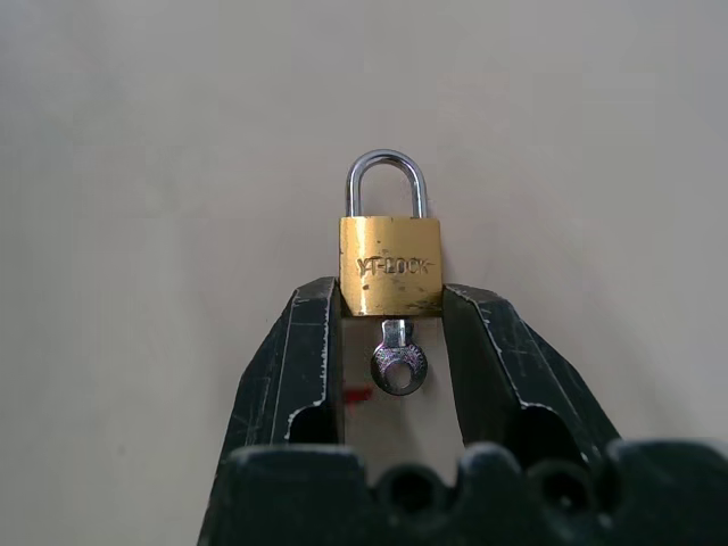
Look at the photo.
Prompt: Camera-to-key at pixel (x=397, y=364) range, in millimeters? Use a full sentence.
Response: The range from the camera to the key at pixel (x=397, y=364) is 99 mm.

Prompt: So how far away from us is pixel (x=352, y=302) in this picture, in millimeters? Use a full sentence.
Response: In this image, the depth of pixel (x=352, y=302) is roughly 101 mm.

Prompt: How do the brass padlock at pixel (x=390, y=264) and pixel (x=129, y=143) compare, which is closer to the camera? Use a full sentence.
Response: The brass padlock at pixel (x=390, y=264) and pixel (x=129, y=143) differ in depth, and the closer of them is the brass padlock at pixel (x=390, y=264).

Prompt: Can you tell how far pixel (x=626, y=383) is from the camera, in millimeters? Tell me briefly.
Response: The camera is separated from pixel (x=626, y=383) by 112 mm.

